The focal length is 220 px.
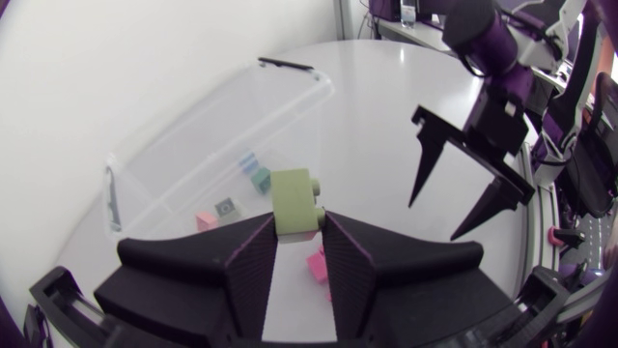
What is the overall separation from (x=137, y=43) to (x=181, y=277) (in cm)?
65.3

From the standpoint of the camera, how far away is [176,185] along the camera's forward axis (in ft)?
0.499

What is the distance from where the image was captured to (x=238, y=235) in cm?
6.5

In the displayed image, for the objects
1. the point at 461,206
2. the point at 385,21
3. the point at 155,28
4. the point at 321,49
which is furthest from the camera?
the point at 385,21

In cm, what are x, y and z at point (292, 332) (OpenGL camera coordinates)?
(-0.9, -21.0, -20.2)

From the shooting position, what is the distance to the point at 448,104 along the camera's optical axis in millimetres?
441

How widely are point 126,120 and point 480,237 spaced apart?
2.696 ft

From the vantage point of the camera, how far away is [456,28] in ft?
0.420

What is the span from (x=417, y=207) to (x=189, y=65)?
2.301ft

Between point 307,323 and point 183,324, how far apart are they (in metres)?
0.246

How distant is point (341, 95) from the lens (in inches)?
20.64

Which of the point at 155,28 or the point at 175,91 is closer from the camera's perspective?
the point at 155,28

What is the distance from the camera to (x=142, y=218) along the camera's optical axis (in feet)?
0.441

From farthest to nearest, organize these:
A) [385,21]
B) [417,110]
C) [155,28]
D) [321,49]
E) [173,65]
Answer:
[385,21], [321,49], [173,65], [155,28], [417,110]

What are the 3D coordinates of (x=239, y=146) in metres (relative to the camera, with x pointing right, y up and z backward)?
(-0.051, 0.009, -0.181)

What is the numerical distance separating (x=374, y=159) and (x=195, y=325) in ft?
1.213

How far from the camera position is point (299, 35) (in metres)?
0.952

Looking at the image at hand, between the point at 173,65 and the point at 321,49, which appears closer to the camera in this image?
the point at 173,65

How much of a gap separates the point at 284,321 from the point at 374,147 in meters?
0.320

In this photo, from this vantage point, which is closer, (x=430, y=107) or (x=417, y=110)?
(x=417, y=110)

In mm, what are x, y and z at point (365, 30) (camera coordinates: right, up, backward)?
(474, 919, -1344)

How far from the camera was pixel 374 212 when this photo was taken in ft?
0.982

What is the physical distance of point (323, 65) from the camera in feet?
2.198
